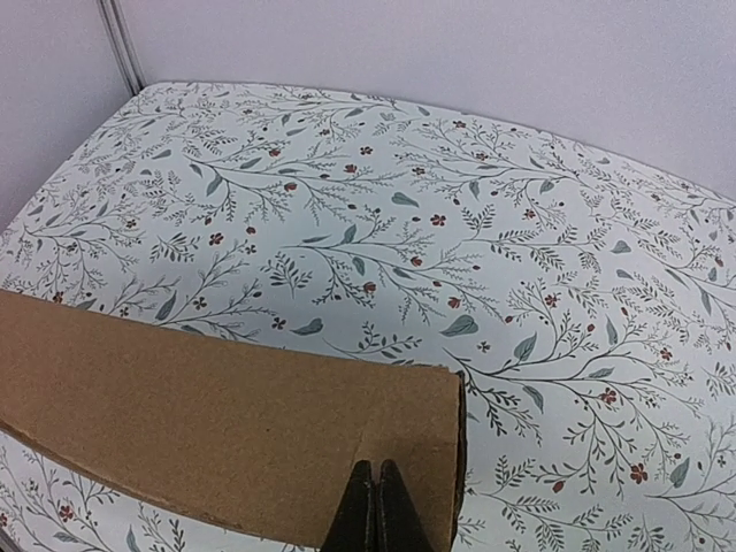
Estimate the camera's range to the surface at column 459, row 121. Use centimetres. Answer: About 51.8 centimetres.
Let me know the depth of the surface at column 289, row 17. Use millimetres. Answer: About 490 millimetres.
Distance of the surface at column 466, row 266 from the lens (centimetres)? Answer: About 37.1 centimetres.
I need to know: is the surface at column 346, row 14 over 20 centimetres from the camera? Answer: Yes.
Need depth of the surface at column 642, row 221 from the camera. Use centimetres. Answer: About 41.0 centimetres.
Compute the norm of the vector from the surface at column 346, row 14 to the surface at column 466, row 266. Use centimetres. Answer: About 38.9 centimetres.
